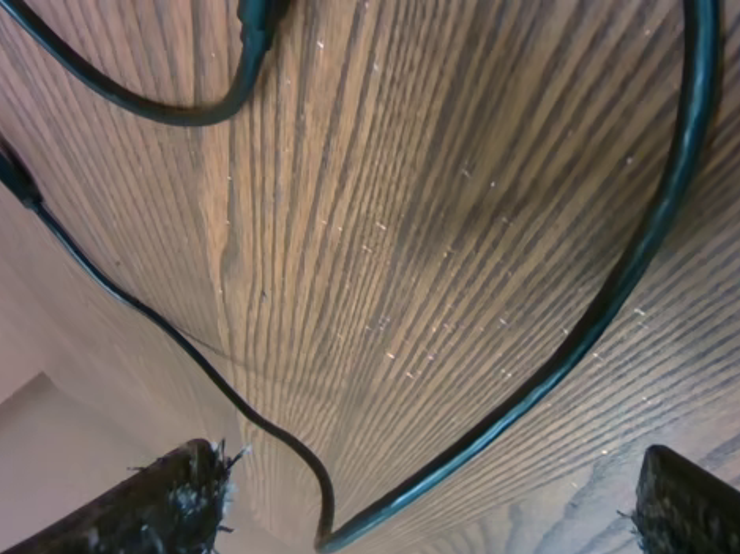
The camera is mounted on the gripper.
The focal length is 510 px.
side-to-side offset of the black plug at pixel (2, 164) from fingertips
Just about 19.7 cm to the left.
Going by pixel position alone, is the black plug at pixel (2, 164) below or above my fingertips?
The black plug at pixel (2, 164) appears above the fingertips in the picture.
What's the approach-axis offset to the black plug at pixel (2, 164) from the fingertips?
15.6 cm from the fingertips.
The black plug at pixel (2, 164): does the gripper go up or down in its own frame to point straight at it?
Move the gripper up.
